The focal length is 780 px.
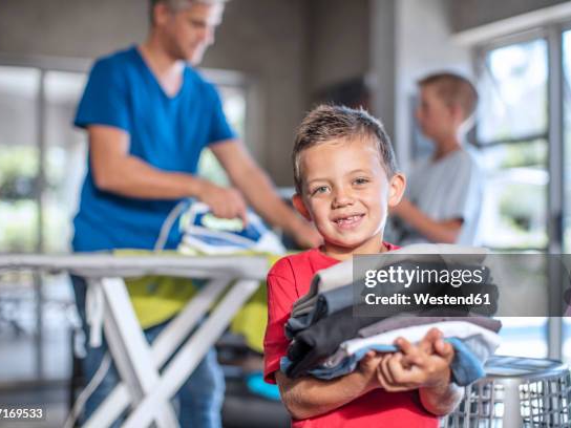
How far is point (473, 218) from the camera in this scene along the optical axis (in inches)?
85.7

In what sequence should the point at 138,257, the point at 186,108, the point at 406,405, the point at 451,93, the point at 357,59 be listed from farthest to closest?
the point at 357,59 → the point at 451,93 → the point at 186,108 → the point at 138,257 → the point at 406,405

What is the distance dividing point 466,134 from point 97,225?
2.81m

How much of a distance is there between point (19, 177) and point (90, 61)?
0.90 metres

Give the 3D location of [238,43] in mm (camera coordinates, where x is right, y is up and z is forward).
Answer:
(-327, 1196, 5465)

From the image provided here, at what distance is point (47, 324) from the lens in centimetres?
514

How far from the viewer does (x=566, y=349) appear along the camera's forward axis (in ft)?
8.77

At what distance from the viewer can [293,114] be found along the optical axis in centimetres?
561

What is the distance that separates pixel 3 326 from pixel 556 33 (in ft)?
12.2

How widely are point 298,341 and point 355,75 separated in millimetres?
4383

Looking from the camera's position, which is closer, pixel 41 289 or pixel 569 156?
pixel 569 156

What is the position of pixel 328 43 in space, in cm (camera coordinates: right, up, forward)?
(30, 120, 545)

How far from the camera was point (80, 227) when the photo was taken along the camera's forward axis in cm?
179

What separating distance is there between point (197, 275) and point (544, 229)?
2.56 meters

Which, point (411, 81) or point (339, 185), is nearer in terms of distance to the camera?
point (339, 185)

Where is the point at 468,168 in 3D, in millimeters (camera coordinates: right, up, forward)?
(515, 128, 2185)

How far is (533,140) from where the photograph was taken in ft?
12.4

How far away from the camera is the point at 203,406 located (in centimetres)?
183

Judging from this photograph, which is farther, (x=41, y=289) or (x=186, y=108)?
(x=41, y=289)

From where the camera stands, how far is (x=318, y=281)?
86 cm

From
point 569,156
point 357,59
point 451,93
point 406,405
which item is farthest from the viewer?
point 357,59

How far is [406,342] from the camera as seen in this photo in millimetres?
813

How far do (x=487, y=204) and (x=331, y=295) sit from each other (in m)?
3.39
